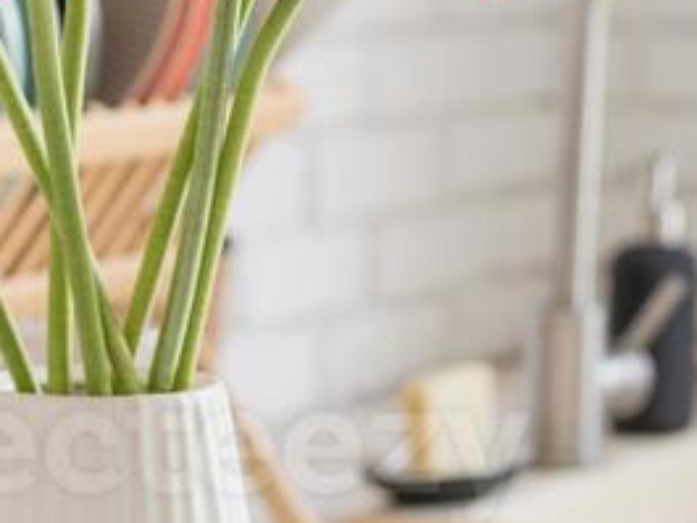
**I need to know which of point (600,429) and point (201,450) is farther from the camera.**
point (600,429)

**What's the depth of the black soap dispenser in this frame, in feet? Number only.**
10.0

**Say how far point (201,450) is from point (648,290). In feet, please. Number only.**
3.6

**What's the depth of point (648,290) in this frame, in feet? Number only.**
10.0

